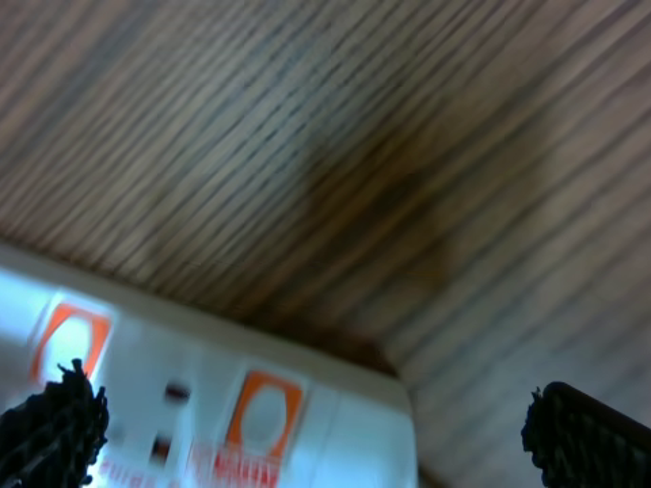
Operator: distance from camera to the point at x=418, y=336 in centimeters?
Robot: approximately 13.1cm
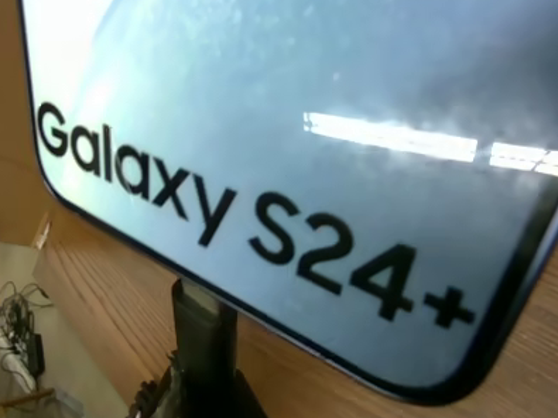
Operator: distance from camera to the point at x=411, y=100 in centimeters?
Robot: approximately 4.2cm
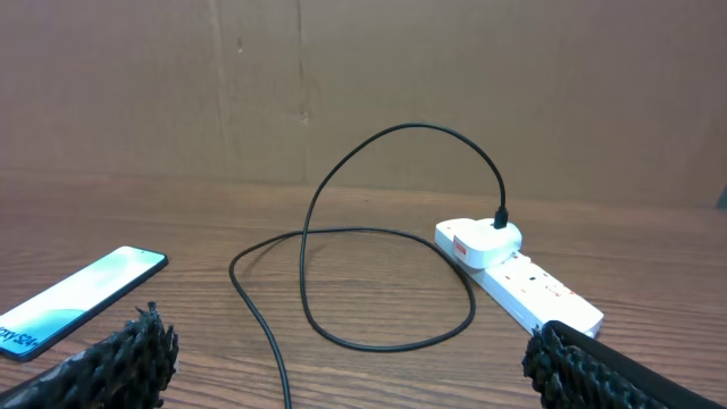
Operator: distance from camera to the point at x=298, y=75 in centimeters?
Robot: approximately 58.4cm
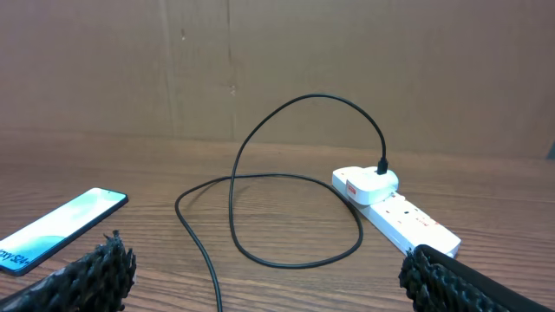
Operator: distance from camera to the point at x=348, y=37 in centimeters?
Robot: approximately 53.9cm
